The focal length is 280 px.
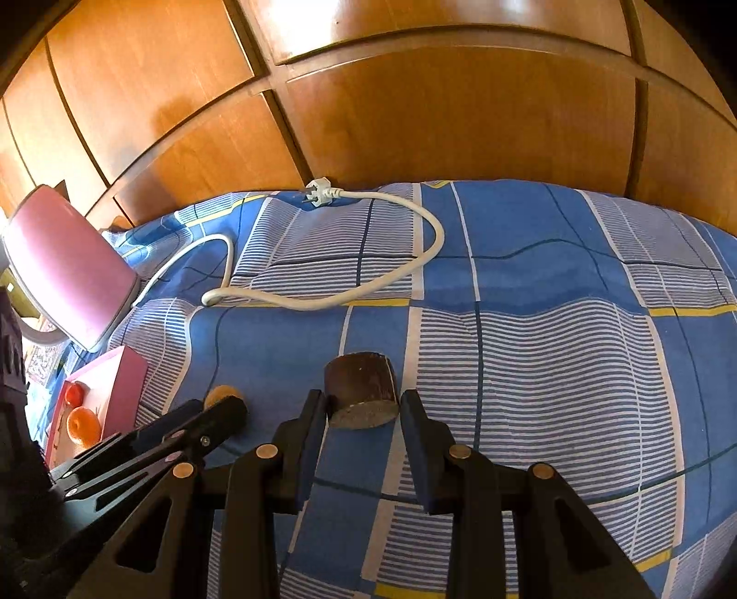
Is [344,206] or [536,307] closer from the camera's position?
[536,307]

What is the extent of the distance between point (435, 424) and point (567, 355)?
0.087 meters

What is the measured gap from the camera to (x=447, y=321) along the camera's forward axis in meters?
0.150

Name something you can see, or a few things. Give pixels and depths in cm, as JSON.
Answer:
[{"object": "checked bedspread", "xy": [553, 350], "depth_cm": 12.3}, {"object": "dark brown chunk", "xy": [360, 390], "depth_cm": 11.5}]

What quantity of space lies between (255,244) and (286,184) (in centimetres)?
10.3

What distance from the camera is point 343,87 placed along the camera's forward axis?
19.9 centimetres

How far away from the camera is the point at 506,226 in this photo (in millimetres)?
187

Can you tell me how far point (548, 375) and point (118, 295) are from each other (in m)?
0.443

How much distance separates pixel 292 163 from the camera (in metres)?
0.277

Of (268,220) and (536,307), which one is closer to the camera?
(536,307)

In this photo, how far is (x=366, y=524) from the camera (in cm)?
10.5

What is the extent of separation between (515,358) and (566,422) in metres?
0.043

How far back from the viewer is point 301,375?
0.156 meters

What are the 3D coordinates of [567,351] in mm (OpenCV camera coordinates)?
(107, 16, 120)

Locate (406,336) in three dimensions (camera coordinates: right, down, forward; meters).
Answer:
(0.023, 0.008, 0.149)

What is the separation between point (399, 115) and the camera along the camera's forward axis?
216mm

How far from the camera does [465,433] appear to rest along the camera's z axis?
117 millimetres

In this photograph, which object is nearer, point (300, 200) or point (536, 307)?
point (536, 307)
